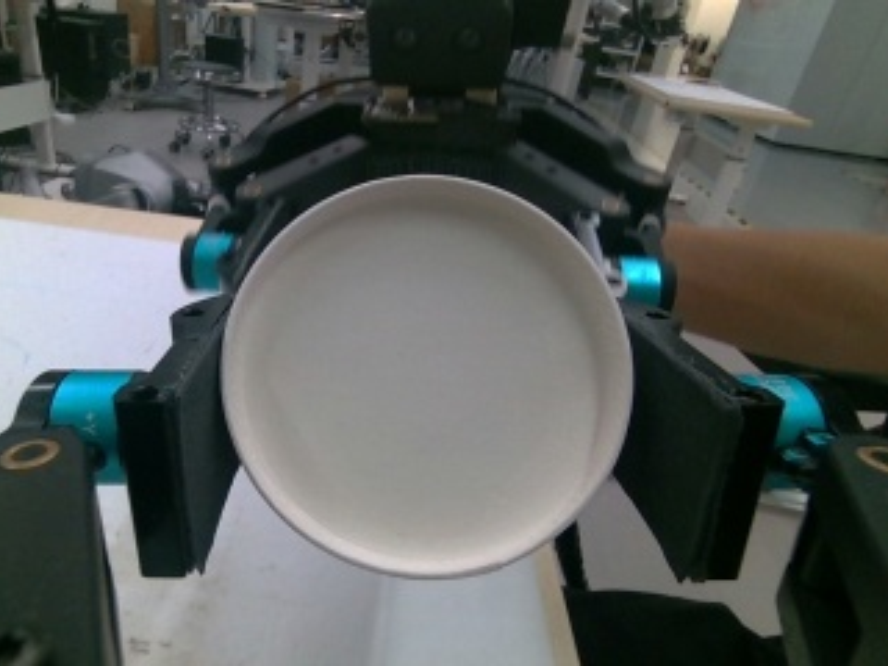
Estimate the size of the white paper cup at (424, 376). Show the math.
Actual size ≈ 5.9 cm
Edges: (223, 376), (631, 376)
Size in the image = 631 − 223 = 408 px
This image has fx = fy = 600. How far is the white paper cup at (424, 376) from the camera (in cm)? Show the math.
Distance from the camera = focal length × actual size ÷ size in the image = 600 × 5.9 ÷ 408 = 8.7 cm
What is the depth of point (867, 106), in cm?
422.3
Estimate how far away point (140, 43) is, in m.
3.929
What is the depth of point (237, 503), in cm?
29.5
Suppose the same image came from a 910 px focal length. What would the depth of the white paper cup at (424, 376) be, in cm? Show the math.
Distance from the camera = focal length × actual size ÷ size in the image = 910 × 5.9 ÷ 408 = 13.2 cm
